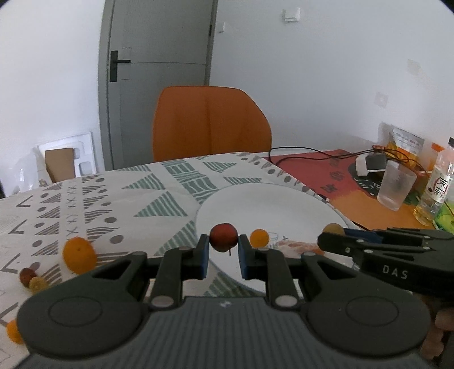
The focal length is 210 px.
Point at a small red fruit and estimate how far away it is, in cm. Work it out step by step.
Position in the image: (223, 237)
Edges: (223, 223), (223, 252)
Size in pixels = 252 − 223 = 29 px
Actual size ≈ 2.2 cm
Distance = focal length × actual size ÷ size in pixels = 210 × 2.2 ÷ 29 = 15.9 cm
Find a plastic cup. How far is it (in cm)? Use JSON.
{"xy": [396, 189], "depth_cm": 37.8}
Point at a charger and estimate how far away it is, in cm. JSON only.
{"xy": [372, 165], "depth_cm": 51.2}
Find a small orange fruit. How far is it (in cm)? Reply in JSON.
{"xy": [259, 238], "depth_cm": 25.3}
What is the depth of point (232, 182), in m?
0.409
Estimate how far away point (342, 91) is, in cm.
73.2
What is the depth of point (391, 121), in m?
0.580
